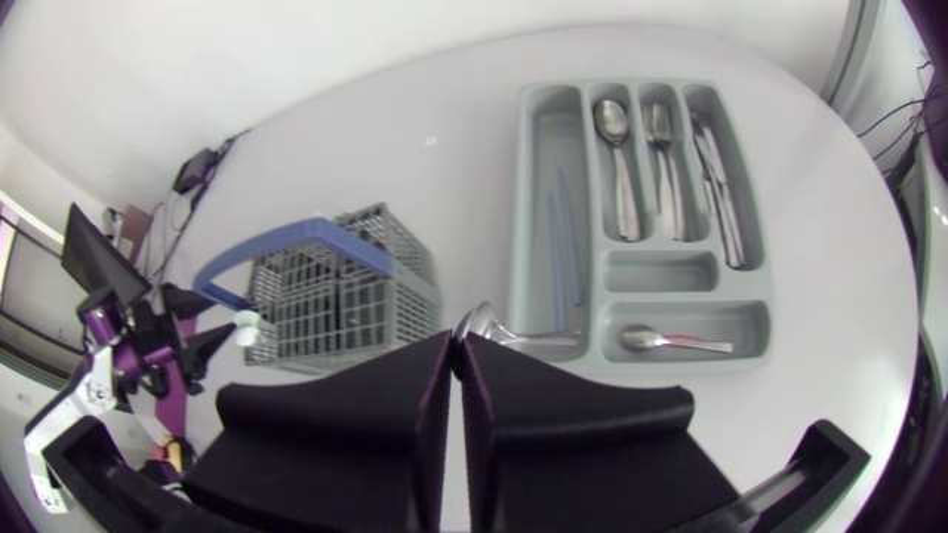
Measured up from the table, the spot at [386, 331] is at 4.7 inches.
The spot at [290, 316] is 4.7 inches above the table.
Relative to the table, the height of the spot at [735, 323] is 0.0 inches.
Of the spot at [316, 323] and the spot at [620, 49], the spot at [316, 323] is higher.
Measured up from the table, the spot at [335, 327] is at 4.8 inches.
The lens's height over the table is 14.1 inches.
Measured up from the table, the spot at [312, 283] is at 4.8 inches.
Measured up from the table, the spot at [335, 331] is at 4.8 inches.
